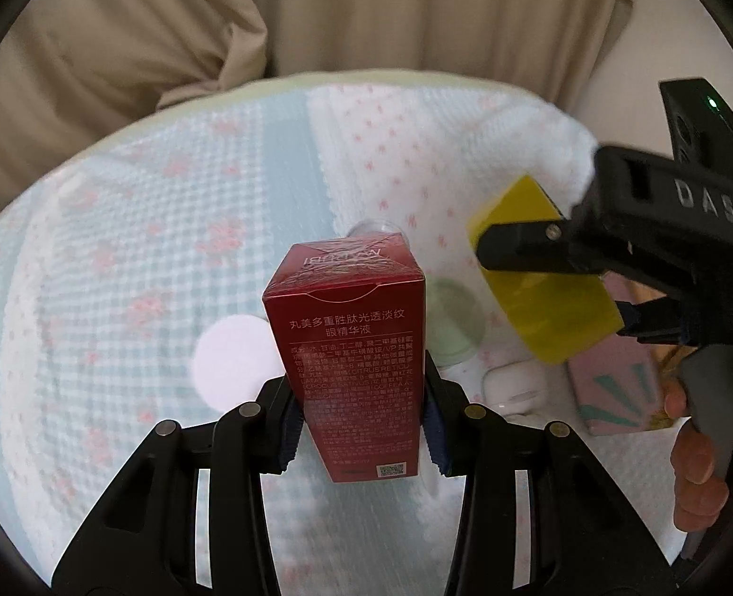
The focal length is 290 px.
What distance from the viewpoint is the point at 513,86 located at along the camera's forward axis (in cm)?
51.1

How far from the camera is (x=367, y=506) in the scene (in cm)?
17.9

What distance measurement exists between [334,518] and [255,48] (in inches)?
25.32

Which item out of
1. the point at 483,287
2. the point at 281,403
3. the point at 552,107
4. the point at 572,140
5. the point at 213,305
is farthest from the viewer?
the point at 552,107

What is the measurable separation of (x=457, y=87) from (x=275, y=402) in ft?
1.872

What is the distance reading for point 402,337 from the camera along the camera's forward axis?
0.076 meters

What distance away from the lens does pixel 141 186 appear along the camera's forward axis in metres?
0.279

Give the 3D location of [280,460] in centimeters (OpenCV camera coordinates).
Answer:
(-2.2, 4.3, 6.6)

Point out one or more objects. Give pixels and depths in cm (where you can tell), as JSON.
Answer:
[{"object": "red carton", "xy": [349, 334], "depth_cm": 7.4}, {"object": "pink box", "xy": [614, 391]}, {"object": "white earbud case", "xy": [515, 386], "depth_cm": 21.5}, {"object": "patterned bed cover", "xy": [127, 277], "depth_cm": 23.0}, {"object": "white disc", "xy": [227, 363], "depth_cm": 17.0}, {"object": "clear greenish jar", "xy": [453, 325]}]

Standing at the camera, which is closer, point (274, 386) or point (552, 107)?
point (274, 386)

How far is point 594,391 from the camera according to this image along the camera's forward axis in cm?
19.7

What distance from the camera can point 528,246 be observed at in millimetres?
94

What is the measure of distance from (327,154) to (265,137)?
0.095 metres

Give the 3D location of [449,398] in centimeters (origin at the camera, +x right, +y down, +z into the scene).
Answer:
(2.6, 3.2, 8.6)

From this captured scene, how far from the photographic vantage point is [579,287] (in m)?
0.092

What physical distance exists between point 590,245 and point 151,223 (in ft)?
1.231

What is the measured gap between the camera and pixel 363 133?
33.5 cm

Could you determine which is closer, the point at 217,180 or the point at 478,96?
the point at 217,180
